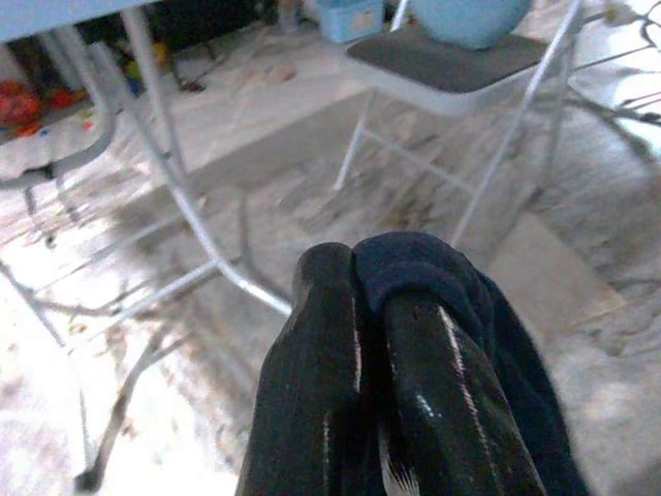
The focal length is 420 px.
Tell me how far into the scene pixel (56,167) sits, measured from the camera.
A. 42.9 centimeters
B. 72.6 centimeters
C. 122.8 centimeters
B
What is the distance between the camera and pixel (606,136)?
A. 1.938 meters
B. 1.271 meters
B
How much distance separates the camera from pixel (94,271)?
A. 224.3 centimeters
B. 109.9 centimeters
B
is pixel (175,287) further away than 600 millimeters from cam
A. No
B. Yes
B
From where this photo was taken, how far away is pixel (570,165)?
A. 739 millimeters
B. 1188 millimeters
B
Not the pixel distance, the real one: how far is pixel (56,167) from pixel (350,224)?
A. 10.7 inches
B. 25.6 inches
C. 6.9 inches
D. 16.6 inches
B
